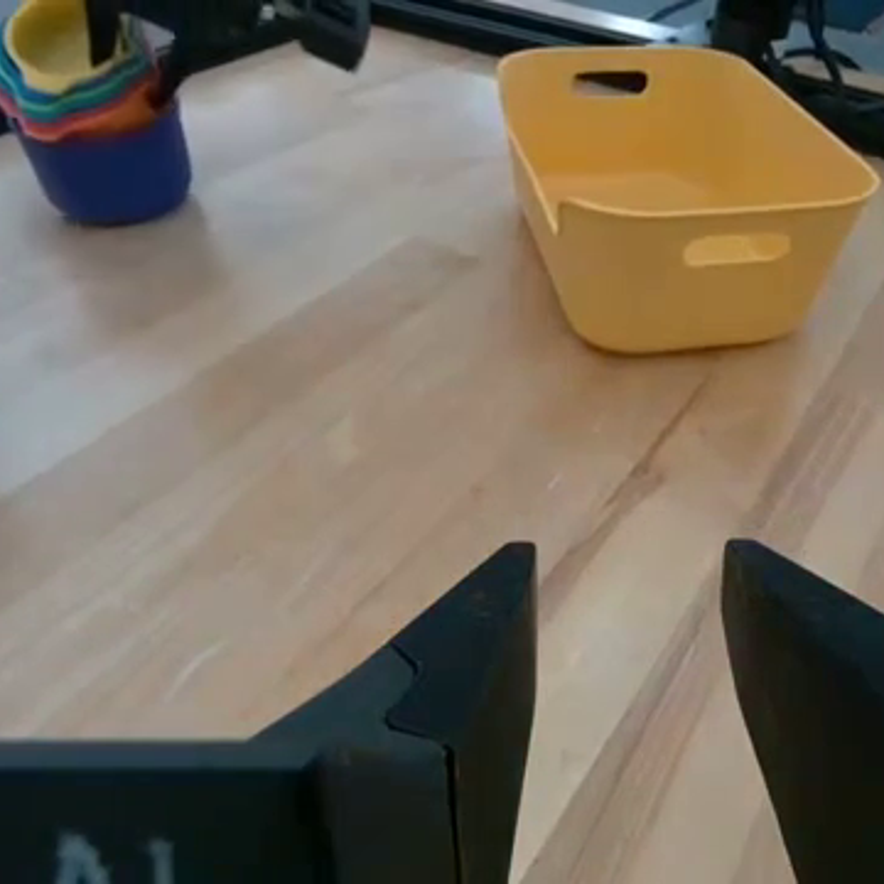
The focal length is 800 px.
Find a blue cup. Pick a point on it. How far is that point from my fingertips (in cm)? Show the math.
Where the fingertips would meet: pixel (627, 589), depth ≈ 11.0 cm
Blue cup: pixel (119, 175), depth ≈ 41.7 cm
Ahead = object depth - fingertip depth = 41.7 - 11.0 = 30.7 cm
Right of the fingertips ≈ -24.0 cm
Down from the fingertips ≈ -16.4 cm
Distance = sqrt(ahead^2 + right^2 + down^2) = sqrt(30.7^2 + (-24.0)^2 + (-16.4)^2) = 42.3 cm
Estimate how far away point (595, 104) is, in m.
0.469
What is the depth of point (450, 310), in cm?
39.6
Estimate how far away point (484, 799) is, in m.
0.075
